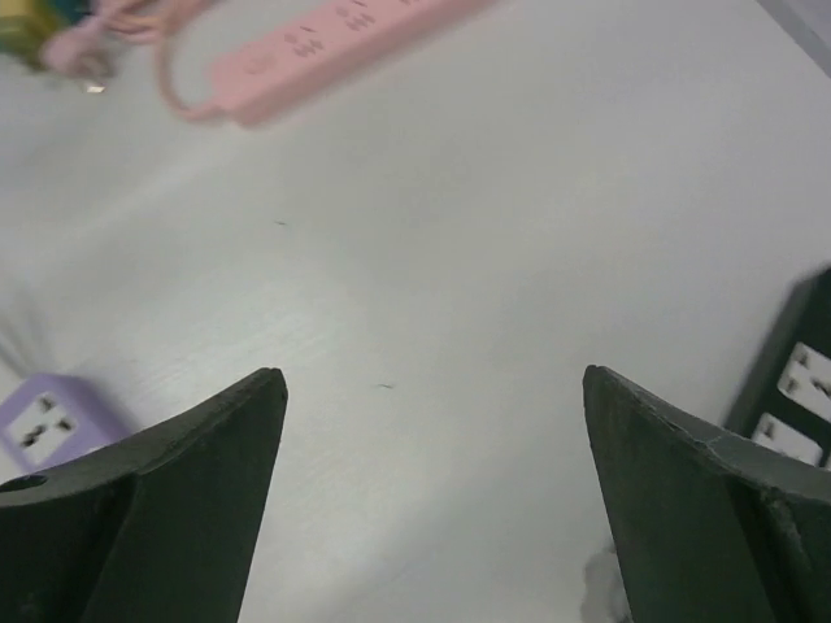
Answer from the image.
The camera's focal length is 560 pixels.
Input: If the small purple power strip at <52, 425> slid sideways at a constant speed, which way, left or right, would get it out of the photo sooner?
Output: Left.
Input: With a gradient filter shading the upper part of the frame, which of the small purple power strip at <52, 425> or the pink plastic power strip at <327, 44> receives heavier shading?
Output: The pink plastic power strip.
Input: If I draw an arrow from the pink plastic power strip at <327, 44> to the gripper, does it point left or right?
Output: Right.
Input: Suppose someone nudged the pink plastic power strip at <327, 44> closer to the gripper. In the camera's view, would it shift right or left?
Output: Right.
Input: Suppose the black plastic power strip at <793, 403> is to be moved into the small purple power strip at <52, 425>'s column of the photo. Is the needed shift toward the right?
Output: No.
